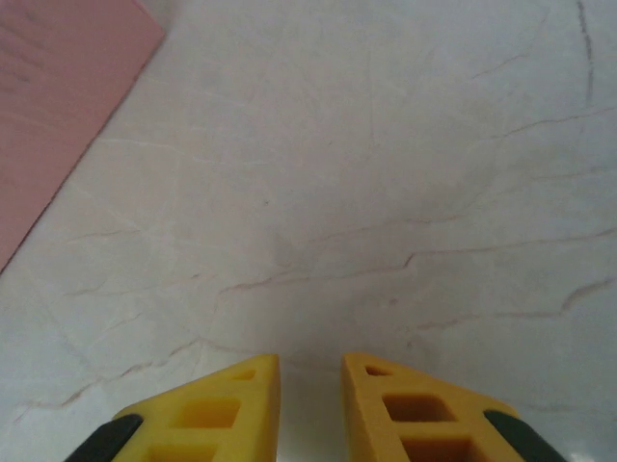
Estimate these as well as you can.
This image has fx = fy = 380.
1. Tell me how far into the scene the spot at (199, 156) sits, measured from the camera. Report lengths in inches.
approximately 4.2 in
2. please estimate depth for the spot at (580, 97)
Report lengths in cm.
approximately 8.4 cm
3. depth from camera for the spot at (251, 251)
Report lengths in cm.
approximately 10.1 cm
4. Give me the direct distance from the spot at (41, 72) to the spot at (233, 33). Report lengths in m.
approximately 0.050 m
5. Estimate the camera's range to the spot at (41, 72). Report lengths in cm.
approximately 9.3 cm
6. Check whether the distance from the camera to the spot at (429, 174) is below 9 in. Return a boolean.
true
